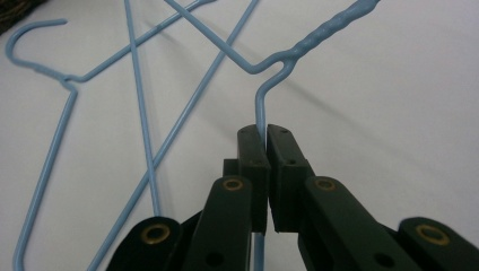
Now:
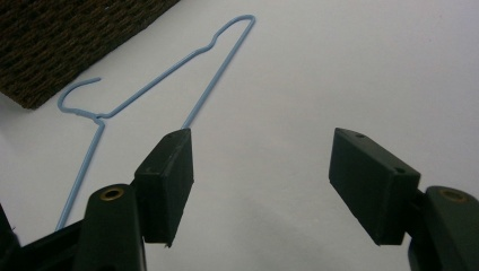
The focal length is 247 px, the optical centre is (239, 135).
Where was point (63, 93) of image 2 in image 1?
[13, 35]
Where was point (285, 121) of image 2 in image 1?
[316, 116]
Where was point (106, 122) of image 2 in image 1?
[79, 88]
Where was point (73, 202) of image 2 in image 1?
[42, 196]
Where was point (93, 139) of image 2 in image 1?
[62, 111]
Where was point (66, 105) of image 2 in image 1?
[18, 55]
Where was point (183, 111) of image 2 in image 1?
[184, 85]
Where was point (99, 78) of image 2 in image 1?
[65, 20]
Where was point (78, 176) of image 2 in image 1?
[45, 162]
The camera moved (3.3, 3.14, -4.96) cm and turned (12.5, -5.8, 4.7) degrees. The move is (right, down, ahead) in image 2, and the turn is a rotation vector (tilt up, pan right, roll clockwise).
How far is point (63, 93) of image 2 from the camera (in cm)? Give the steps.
Same point in image 1: (13, 35)
Lens distortion: small
Corrected for the turn = (13, 35) rotated by (-12.5, 5.8, -4.7) degrees = (60, 114)
Parallax in y = 114 - 93 = 21 px
Pixels from centre = 114 - 135 = -21 px
Depth = (focal length · move down - pixels from centre · move ahead) / parallax = (247 · 3.14 - (-21) · (-4.96)) / 21 = (775.58 - 104.16) / 21 = 671.42 / 21 = 32.0 cm
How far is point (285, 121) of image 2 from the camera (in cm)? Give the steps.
Same point in image 1: (316, 116)
Lens distortion: small
Corrected for the turn = (316, 116) rotated by (-12.5, 5.8, -4.7) degrees = (345, 163)
Parallax in x = 345 - 285 = 60 px
Pixels from centre = 345 - 239 = 106 px
Depth = (focal length · move right - pixels from centre · move ahead) / parallax = (247 · 3.3 - 106 · (-4.96)) / 60 = (815.1 - (-525.76)) / 60 = 1340.86 / 60 = 22.3 cm
